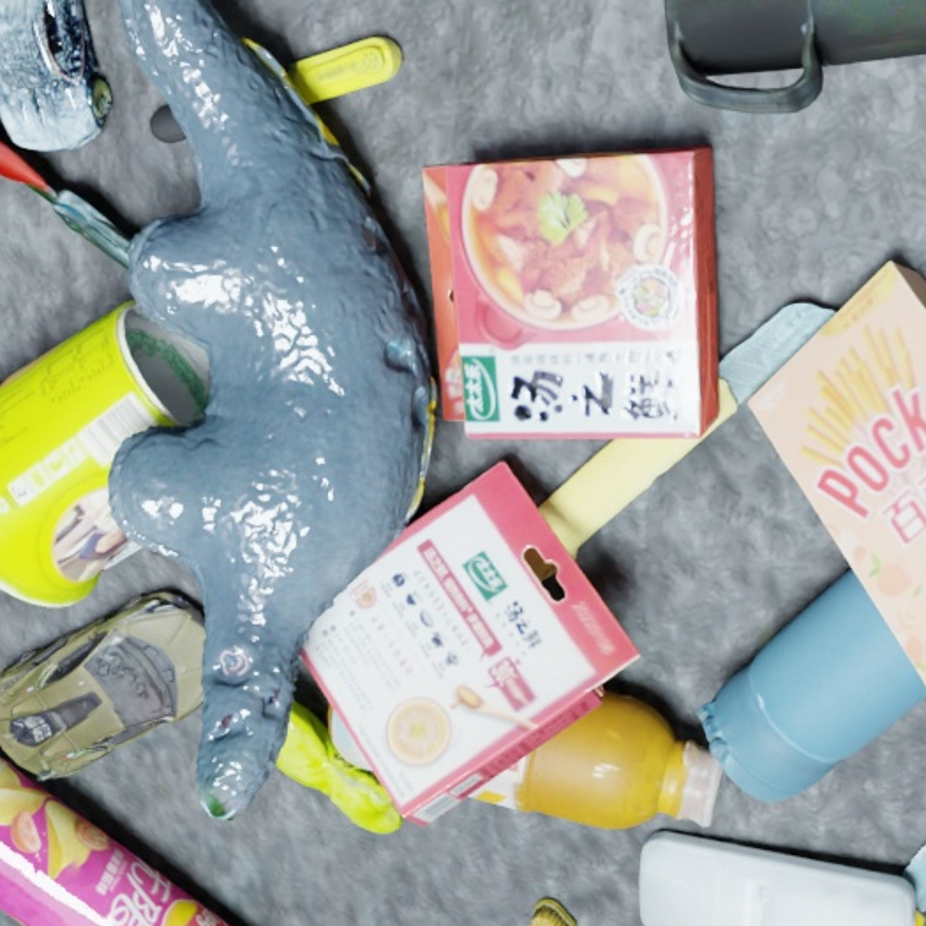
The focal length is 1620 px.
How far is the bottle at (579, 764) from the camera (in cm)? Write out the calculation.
Opposite edges: (493, 776), (712, 822)
Physical span across the view ≈ 10.7 cm
Span in the image = √((712 − 493)² + (822 − 776)²) = 224 px
Distance from the camera = focal length × physical span / span in the image = 1620 × 10.7 / 224 = 77.4 cm
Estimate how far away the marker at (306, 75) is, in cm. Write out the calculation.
Opposite edges: (152, 132), (401, 51)
Physical span across the view ≈ 11.2 cm
Span in the image = √((401 − 152)² + (132 − 51)²) = 262 px
Distance from the camera = focal length × physical span / span in the image = 1620 × 11.2 / 262 = 69.3 cm
